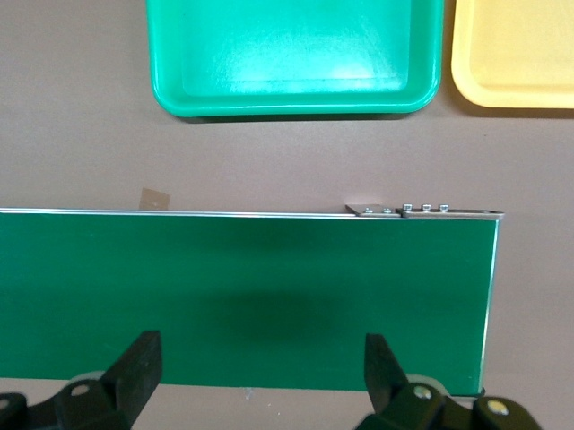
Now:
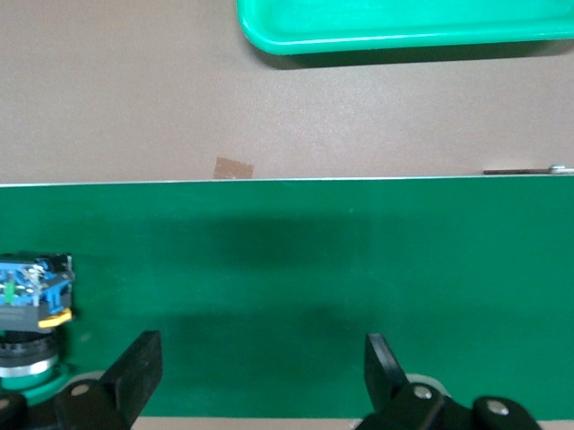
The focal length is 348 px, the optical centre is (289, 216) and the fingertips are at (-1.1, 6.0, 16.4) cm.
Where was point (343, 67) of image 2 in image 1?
[237, 123]
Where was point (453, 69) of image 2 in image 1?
[319, 127]
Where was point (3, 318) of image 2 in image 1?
out of view
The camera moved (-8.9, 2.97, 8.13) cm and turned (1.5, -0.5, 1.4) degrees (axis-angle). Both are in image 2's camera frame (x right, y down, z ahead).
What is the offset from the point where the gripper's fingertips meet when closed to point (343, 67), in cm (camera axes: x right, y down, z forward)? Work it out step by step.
In image 1: (237, 123)
Lens distortion: small
Without the rotation = (237, 123) rotated by (-1.5, 0.5, -1.4) degrees = (238, 134)
Shift in x = 238 - 343 = -105 px
Pixels from centre = 238 - 289 = -51 px
Depth = (focal length · move right - pixels from centre · move ahead) / shift = (348 · (-8.9) - (-51) · 8.13) / (-105) = (-3097.2 - (-414.63)) / (-105) = -2682.57 / (-105) = 25.5 cm
Right of the camera = (x - centre x) · depth / focal length = (343 - 289) · 25.5 / 348 = 4.0 cm
Down from the camera = (y - centre y) · depth / focal length = (67 - 216) · 25.5 / 348 = -10.9 cm
Offset = (right, down, depth) - fingertips = (4.0, -10.9, 25.5) - (-1.1, 6.0, 16.4) = (5.1, -16.9, 9.1) cm
Between the fingers? no
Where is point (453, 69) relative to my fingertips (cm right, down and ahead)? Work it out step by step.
In image 1: (319, 127)
Lens distortion: small
Without the rotation = (319, 127) rotated by (-1.5, 0.5, -1.4) degrees = (320, 136)
Shift in x = 320 - 453 = -133 px
Pixels from centre = 320 - 289 = 31 px
Depth = (focal length · move right - pixels from centre · move ahead) / shift = (348 · (-8.9) - 31 · 8.13) / (-133) = (-3097.2 - 252.03) / (-133) = -3349.23 / (-133) = 25.2 cm
Right of the camera ≈ 12.0 cm
Down from the camera ≈ -10.8 cm
Offset = (right, down, depth) - fingertips = (12.0, -10.8, 25.2) - (-1.1, 6.0, 16.4) = (13.1, -16.8, 8.8) cm
Between the fingers? no
